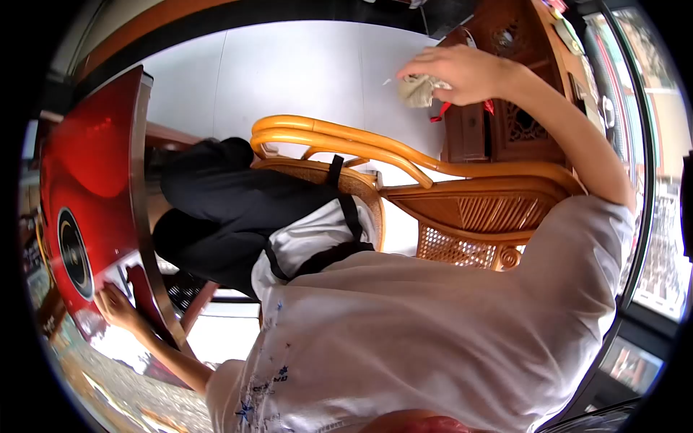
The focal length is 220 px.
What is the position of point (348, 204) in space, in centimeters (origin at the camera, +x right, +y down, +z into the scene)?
(-2.3, -0.7, 48.4)

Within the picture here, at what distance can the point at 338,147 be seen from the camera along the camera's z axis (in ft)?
1.367

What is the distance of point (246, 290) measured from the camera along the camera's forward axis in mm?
505

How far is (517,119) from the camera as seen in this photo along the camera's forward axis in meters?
0.583

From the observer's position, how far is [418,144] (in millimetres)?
1125

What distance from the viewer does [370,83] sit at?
3.441 ft

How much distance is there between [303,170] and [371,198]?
0.223m

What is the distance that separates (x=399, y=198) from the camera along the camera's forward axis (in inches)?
24.61

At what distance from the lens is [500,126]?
0.658 m

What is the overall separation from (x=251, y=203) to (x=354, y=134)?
0.833 ft

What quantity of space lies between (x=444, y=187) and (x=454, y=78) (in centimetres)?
27.2

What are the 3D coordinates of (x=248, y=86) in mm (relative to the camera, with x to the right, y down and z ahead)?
(-546, -593, 870)

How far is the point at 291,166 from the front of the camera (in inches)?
23.75

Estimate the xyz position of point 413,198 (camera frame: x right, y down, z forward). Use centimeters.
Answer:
(14.2, -2.4, 57.4)

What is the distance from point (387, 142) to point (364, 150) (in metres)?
0.049

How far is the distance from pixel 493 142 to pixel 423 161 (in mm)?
468

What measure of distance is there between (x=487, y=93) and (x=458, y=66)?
49 millimetres

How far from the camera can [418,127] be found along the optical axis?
43.99 inches
